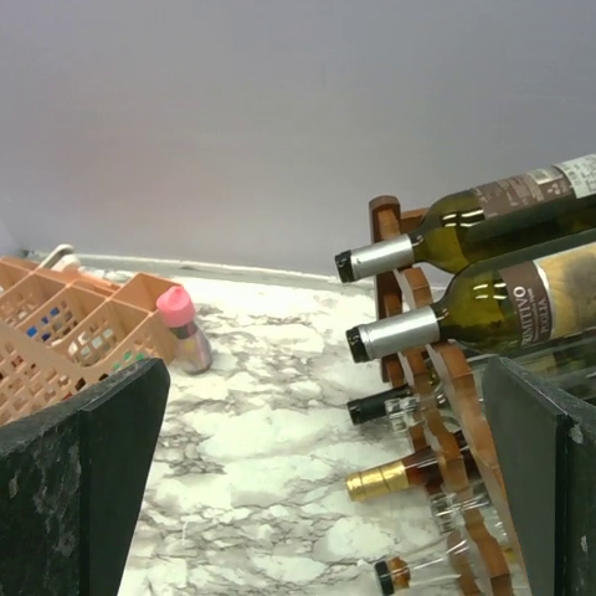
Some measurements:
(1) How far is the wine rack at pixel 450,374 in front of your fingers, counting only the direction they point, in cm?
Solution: 12.1 centimeters.
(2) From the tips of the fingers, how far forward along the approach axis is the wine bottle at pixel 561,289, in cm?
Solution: 17.1 centimeters.
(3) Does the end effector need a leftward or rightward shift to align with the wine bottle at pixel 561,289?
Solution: Right.
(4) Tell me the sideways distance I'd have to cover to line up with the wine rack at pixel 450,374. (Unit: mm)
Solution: Right by 78 millimeters.
